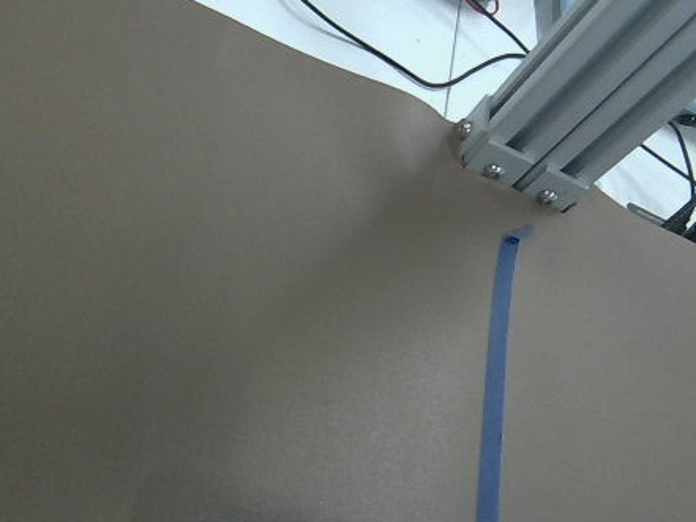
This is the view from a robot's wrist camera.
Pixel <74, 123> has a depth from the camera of 11.4 inches.
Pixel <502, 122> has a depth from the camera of 13.4 inches.
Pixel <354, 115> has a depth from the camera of 14.0 inches.
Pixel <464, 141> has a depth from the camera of 14.4 inches.
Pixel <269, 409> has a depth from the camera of 10.4 inches.
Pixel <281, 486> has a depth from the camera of 10.0 inches.
